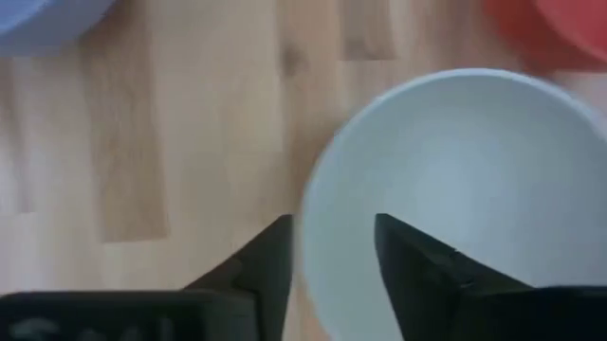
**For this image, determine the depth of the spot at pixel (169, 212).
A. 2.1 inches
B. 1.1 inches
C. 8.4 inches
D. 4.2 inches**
C.

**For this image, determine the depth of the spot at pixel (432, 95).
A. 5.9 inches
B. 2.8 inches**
A.

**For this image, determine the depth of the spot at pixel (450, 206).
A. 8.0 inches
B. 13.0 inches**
A.

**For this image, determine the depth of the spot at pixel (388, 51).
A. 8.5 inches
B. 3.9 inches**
A.

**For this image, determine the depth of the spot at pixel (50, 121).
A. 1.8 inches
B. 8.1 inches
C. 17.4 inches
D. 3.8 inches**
B.

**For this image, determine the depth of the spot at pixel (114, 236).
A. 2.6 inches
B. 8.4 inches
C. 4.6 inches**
B.

